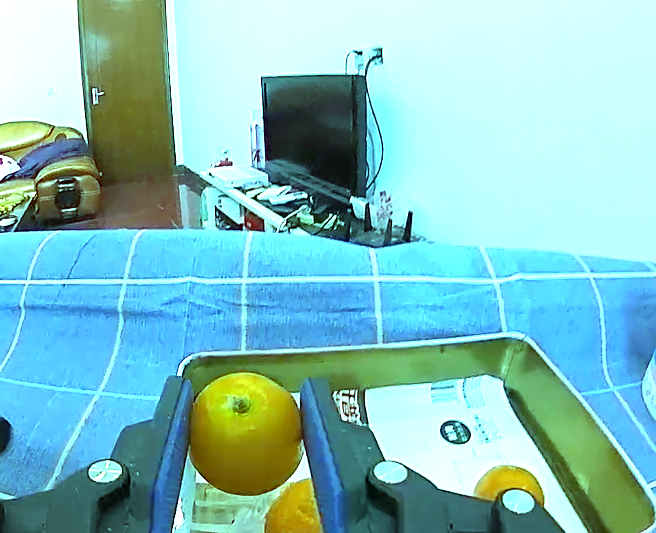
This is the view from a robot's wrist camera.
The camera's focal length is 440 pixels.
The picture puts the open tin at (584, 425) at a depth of 180 millimeters.
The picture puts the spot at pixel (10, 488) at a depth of 156 millimeters.
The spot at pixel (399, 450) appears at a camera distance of 216 millimeters.
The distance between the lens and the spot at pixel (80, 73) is 3338 millimeters.
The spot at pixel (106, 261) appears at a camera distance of 297 millimeters.
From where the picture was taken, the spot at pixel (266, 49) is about 2219 millimeters away.
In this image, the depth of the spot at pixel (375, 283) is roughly 292 millimeters.
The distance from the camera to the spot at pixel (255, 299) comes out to 287 millimeters.
